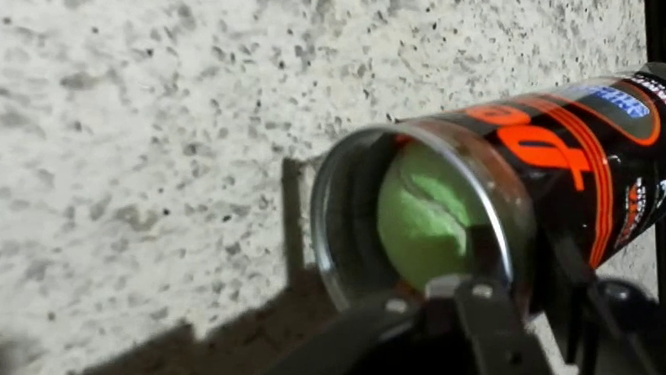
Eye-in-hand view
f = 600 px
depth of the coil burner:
Not in the image.
green ball (x, y):
x=426, y=209
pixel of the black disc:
Not in frame.
